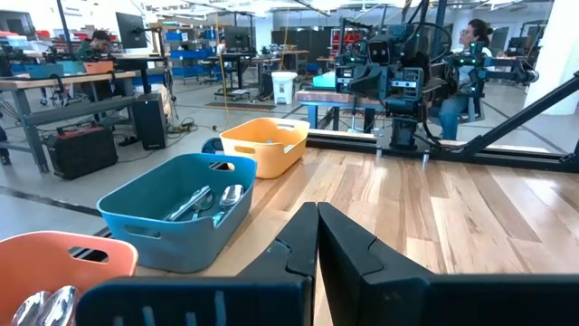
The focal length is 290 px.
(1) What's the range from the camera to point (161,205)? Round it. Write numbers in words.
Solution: Eighteen inches.
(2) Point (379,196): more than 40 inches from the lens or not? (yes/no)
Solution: No.
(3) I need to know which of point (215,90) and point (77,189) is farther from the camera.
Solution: Point (215,90).
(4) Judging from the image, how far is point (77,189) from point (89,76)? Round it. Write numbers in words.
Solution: Forty-seven inches.
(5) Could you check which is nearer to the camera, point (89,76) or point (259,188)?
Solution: Point (259,188).
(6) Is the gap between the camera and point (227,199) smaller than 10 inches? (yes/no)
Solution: No.
